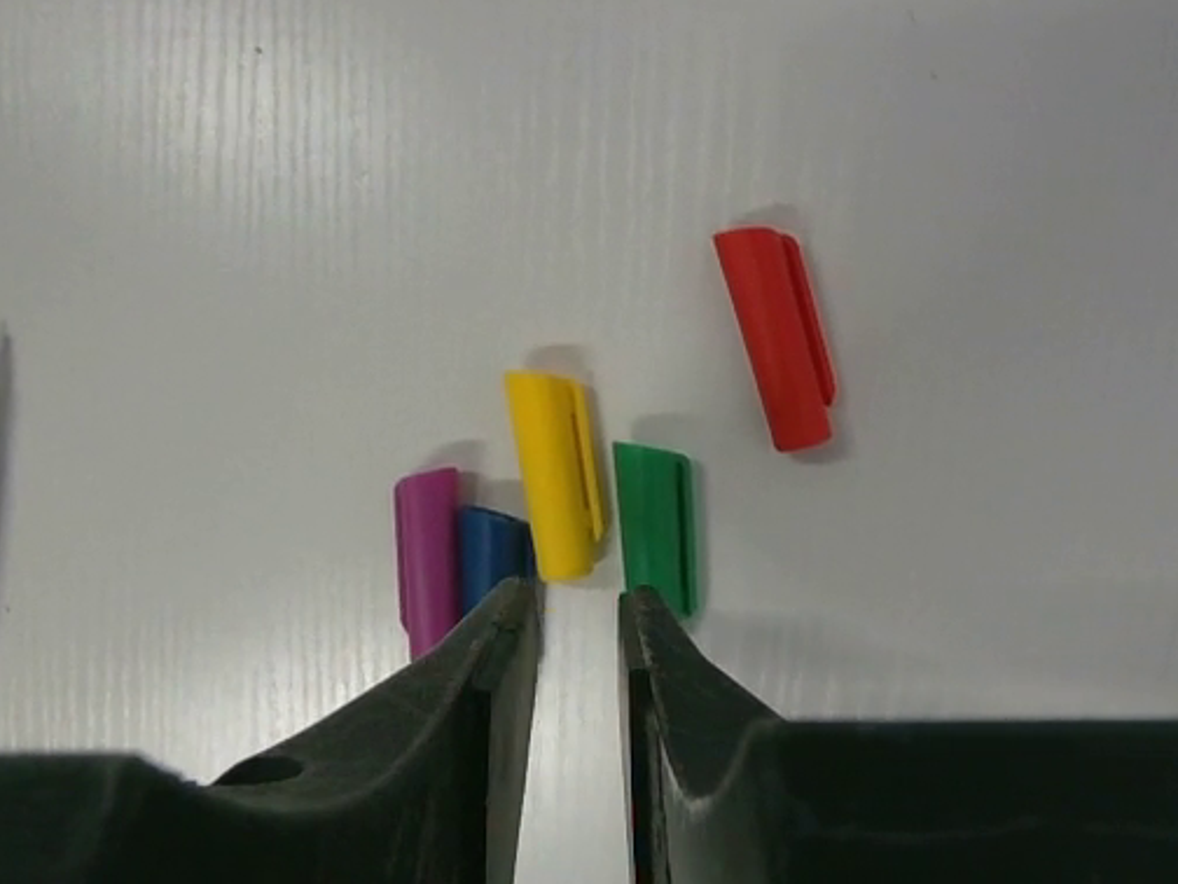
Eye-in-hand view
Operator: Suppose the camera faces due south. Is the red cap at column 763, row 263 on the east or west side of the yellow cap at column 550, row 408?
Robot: west
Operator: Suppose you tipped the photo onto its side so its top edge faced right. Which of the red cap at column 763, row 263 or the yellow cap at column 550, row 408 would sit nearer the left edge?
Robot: the yellow cap
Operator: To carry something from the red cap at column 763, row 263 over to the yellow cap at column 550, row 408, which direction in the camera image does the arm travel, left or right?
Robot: left
